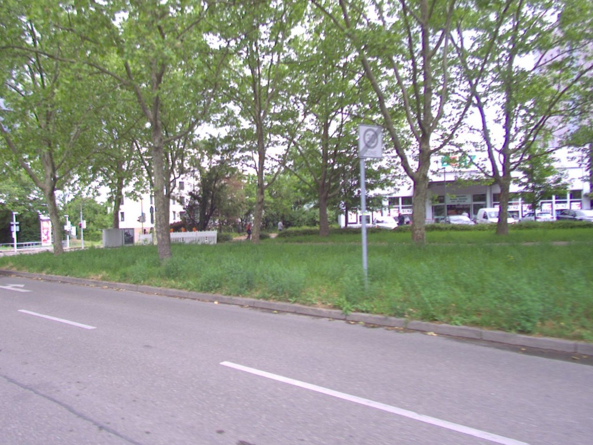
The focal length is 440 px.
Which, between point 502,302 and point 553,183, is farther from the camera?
point 553,183

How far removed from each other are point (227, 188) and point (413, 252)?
88.0 ft

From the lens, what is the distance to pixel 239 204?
44.4 meters

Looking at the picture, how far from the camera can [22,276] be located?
50.1 ft

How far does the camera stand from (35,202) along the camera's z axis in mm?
65757

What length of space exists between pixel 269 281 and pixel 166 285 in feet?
10.6

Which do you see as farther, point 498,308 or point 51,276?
point 51,276

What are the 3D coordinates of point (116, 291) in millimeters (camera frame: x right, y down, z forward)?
(-4746, 1770, 11112)

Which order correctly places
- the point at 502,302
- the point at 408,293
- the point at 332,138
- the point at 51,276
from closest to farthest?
the point at 502,302 < the point at 408,293 < the point at 51,276 < the point at 332,138

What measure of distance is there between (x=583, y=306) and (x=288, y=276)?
432 cm

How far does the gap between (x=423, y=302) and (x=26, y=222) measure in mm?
79646

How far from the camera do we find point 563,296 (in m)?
6.53

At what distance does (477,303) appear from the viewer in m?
6.71

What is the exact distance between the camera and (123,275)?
38.4 ft

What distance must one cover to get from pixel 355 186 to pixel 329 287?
2957cm

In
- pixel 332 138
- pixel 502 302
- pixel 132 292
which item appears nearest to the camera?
pixel 502 302

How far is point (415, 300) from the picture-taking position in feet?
24.8

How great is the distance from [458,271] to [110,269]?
32.2ft

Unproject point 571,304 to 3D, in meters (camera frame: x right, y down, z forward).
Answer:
(3.77, 1.11, 6.67)

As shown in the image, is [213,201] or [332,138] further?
[213,201]

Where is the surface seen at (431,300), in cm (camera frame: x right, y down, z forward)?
(203, 116, 705)

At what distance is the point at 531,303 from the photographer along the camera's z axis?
6.86 m

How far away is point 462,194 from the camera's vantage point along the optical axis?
163 ft
